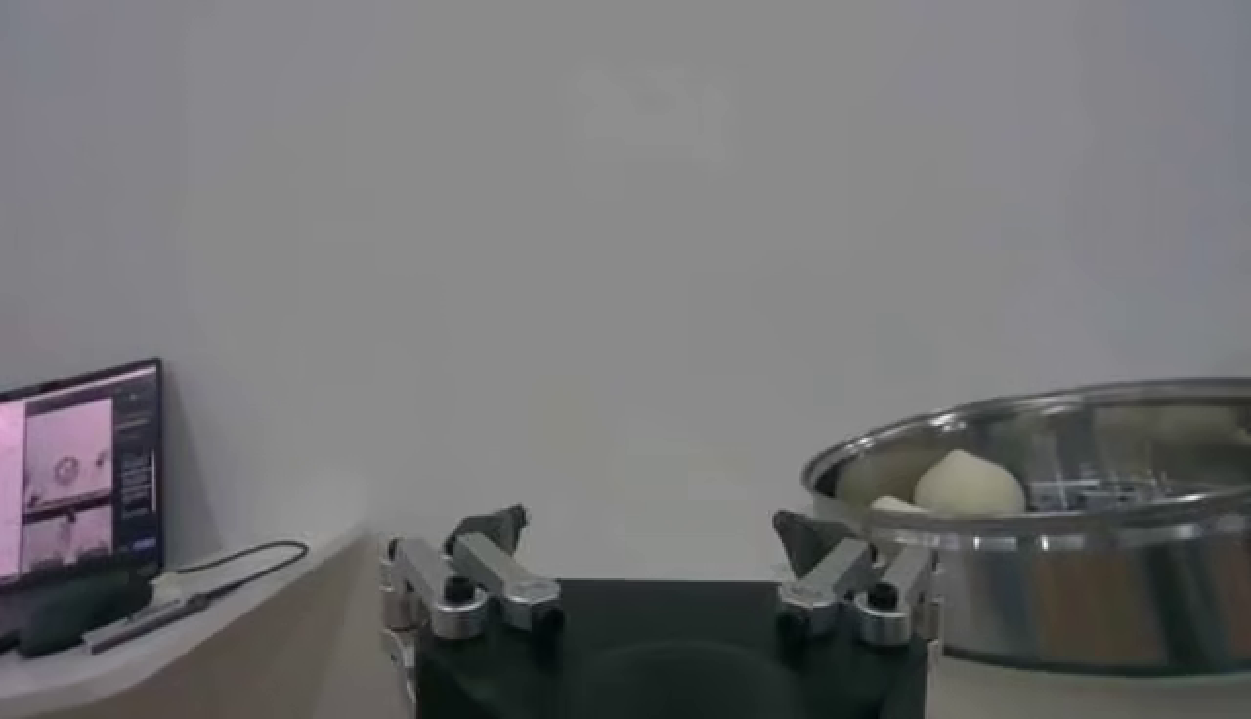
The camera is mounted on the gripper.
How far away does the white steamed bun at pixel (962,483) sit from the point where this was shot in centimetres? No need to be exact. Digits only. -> 48
